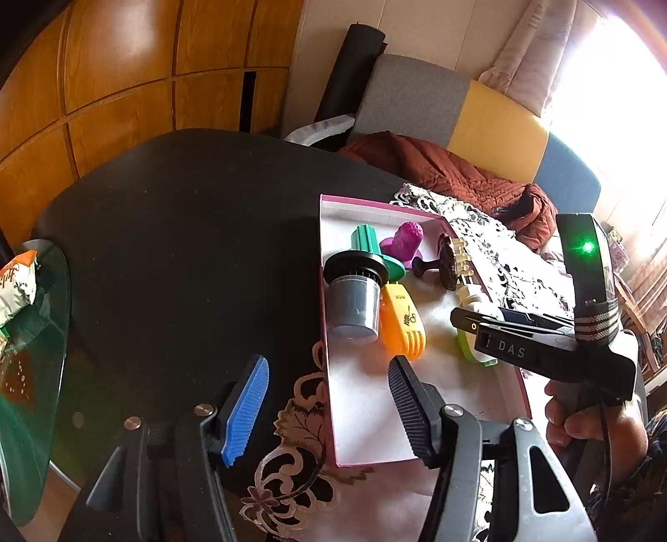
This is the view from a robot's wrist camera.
how far between the plug-in near (472, 295) and the orange comb near (402, 325)
~9.0cm
how far away is point (443, 266) from the camera in this shot
~25.2cm
Guess how far point (122, 267) is from the lens.
~22.6cm
How far away from the viewer does the pink box near (359, 421) sit?
~17.3cm
Identify the one closer to the camera: the orange comb near (402, 325) or the cloth near (292, 484).
The cloth
From the camera's viewpoint, is point (278, 452) closer in than the plug-in near (472, 295)? Write 1 for yes and 0 for no.
1
What's the range from the camera to point (136, 242)?
~25.1cm
Is point (390, 131) nearer the camera than point (273, 133), or is it the reverse?
Point (390, 131)
